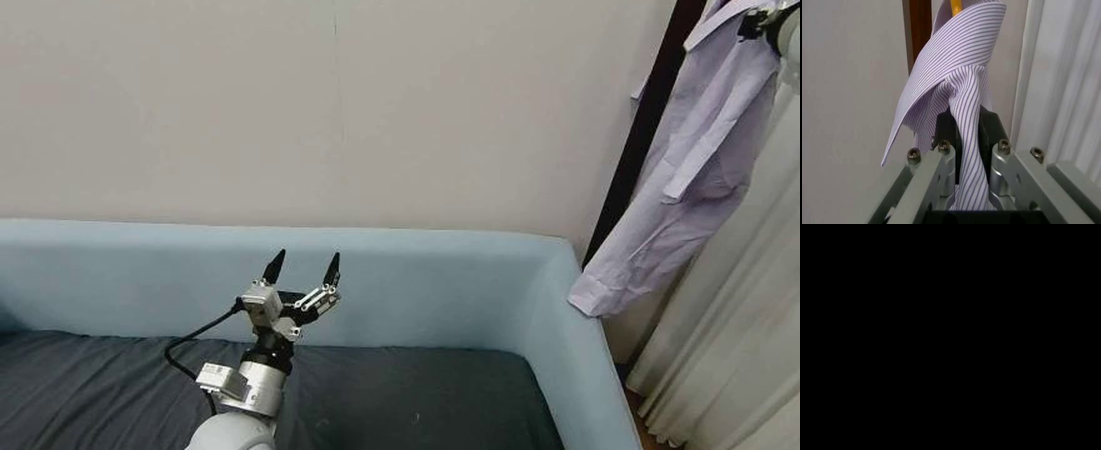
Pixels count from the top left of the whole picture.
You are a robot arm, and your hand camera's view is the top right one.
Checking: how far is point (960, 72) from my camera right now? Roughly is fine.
Its depth is about 12 centimeters.
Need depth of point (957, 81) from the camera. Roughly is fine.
Close to 12 centimeters.
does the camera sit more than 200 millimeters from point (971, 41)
No.
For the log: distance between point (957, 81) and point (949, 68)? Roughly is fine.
Around 1 centimeter, point to point.
